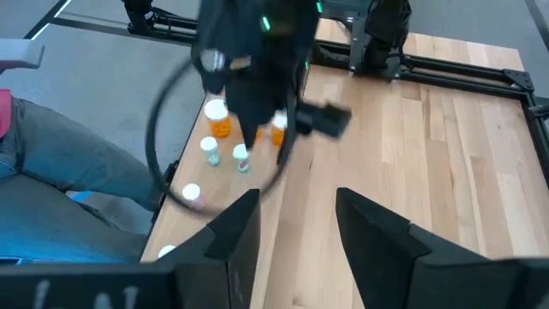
Compared with the small bottle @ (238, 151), the jaws are further to the right in the image.
Toward the small bottle @ (238, 151), the white cap @ (216, 112) needs a camera-frame move of 0.044 metres right, 0.069 metres down and 0.033 metres back.
